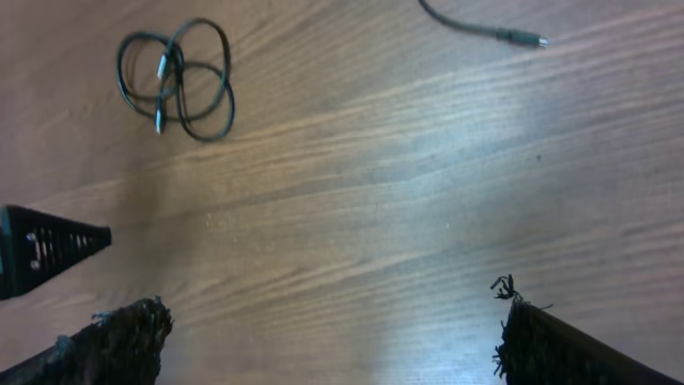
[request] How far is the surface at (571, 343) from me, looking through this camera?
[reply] 7.0 centimetres
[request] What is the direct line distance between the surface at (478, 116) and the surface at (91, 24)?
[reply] 55.1 centimetres
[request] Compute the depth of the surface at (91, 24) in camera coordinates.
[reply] 50.0 centimetres
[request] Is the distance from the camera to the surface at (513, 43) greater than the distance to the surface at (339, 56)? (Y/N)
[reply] N
